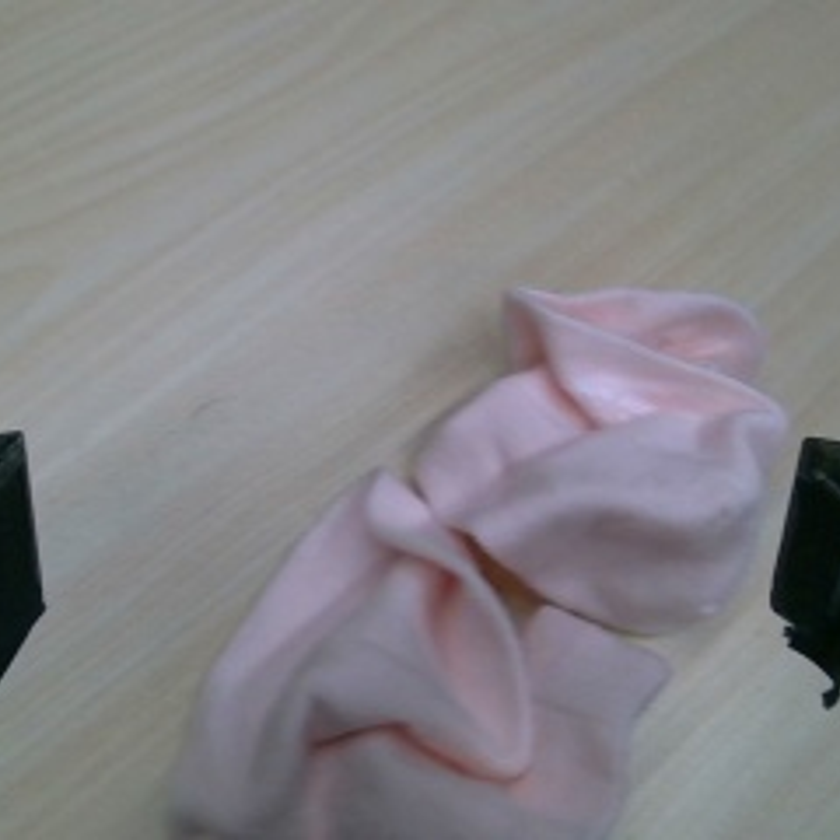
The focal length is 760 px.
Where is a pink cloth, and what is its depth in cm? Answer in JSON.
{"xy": [414, 715], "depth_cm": 15.4}
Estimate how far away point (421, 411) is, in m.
0.197
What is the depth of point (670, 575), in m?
0.170
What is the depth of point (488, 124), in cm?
24.3
